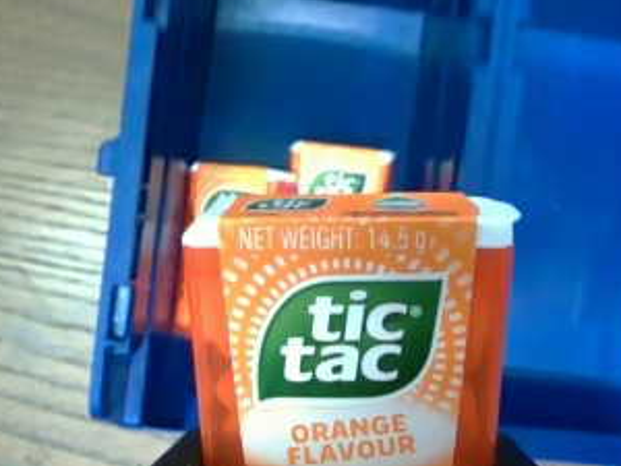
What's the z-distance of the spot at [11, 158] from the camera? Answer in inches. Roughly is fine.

10 in

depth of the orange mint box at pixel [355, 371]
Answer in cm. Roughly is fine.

8 cm

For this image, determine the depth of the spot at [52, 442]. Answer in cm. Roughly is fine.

26 cm

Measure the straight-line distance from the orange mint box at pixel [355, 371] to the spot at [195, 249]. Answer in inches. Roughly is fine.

1 in

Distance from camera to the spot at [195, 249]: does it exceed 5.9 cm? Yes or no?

Yes

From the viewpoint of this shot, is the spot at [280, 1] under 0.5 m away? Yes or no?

Yes

